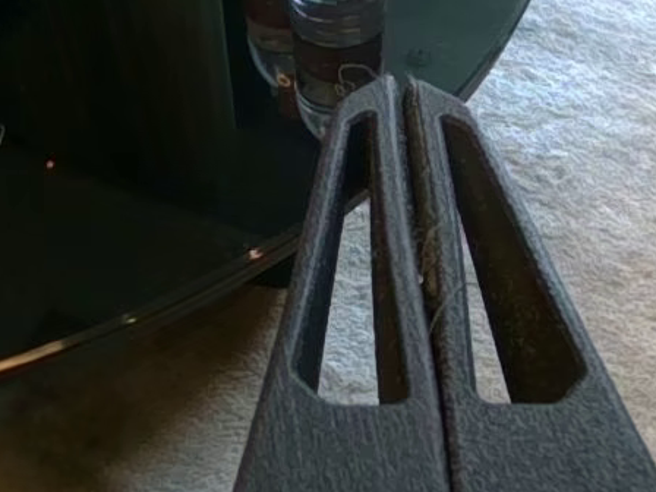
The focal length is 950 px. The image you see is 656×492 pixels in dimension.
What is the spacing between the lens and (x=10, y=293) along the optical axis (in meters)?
0.426

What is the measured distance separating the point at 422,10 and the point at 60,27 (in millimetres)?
211

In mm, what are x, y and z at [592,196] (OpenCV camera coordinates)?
(287, -55, 1017)

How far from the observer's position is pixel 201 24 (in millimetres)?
534

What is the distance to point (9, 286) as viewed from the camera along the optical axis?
428 mm

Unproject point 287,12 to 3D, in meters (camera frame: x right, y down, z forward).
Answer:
(-0.024, -0.137, 0.539)

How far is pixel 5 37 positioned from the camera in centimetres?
53.1

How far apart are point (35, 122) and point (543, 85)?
2.491 feet

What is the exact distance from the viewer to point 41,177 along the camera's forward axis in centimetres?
46.6

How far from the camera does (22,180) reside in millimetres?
465

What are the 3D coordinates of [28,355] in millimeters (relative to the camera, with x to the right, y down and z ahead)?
(-128, 46, 409)

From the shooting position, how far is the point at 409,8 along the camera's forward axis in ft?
1.756

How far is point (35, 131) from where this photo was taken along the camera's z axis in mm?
486

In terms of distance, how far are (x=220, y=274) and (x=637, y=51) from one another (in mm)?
877

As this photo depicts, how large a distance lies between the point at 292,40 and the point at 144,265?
16.8cm

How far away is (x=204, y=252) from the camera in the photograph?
0.435 m
